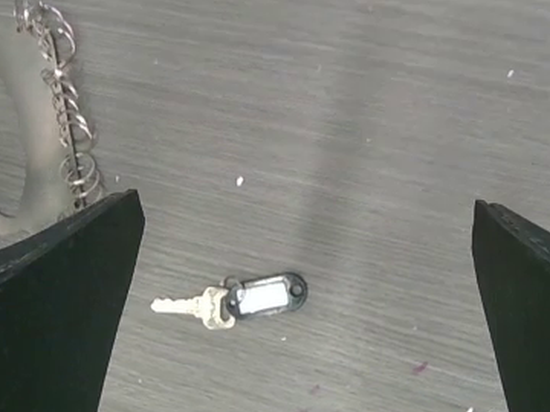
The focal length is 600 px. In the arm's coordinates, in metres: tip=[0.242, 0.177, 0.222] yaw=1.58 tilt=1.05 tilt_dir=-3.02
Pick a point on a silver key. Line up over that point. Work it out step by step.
Silver key: at (205, 307)
Spot straight below the gripper: (376, 231)
Gap right in the picture ~ -0.101 m
Gap up in the picture ~ -0.045 m
Picture right, in the arm's axes = (cos(yaw), sin(yaw)) = (cos(1.58), sin(1.58)) = (-0.009, 1.000)
Picture up, in the arm's axes = (-sin(yaw), cos(yaw)) = (-1.000, -0.009)
Move = gap right * picture right + gap up * picture up = -0.101 * (-0.009, 1.000) + (-0.045) * (-1.000, -0.009) = (0.046, -0.101) m
Target = tip + move = (0.242, 0.177) + (0.046, -0.101) = (0.288, 0.076) m
Distance to move = sqrt(0.046**2 + (-0.101)**2) = 0.111 m
Lined up before the move (within 0.02 m)? 0.111 >= 0.02, so no
